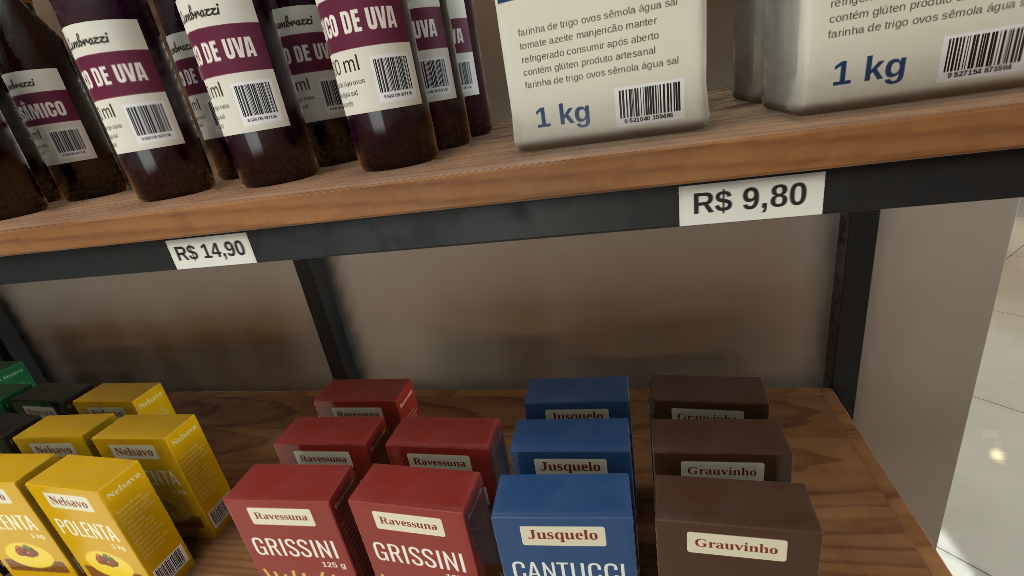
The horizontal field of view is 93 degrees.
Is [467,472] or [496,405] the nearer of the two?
[467,472]

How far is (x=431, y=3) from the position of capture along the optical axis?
0.389 metres

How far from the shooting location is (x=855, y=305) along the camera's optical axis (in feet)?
2.346

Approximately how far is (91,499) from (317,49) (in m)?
0.549

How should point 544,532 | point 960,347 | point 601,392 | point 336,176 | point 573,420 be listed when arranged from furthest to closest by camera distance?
point 960,347 > point 601,392 > point 573,420 > point 544,532 > point 336,176

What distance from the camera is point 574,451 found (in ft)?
1.577

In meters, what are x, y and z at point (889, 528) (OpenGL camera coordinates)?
(0.418, -0.267, -0.541)

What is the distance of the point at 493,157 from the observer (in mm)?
323

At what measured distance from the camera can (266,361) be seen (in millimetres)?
1078

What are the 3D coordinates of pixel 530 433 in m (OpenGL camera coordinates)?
(0.019, -0.153, -0.513)

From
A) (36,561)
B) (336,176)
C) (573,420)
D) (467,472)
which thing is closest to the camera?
(336,176)

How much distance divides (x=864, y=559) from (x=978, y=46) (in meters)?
0.507

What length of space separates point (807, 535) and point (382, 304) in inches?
30.32

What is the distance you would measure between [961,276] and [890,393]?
0.709 feet

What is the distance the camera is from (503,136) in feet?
1.504

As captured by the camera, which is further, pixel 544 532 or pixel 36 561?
pixel 36 561

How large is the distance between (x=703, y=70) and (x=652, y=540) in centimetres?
51.7

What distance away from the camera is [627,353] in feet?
2.898

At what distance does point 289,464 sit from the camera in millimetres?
528

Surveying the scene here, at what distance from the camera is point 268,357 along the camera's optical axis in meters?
1.072

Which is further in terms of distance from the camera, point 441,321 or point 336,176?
point 441,321

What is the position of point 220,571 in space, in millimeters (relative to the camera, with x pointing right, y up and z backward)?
(-374, -364, -627)

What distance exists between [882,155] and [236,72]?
394 millimetres
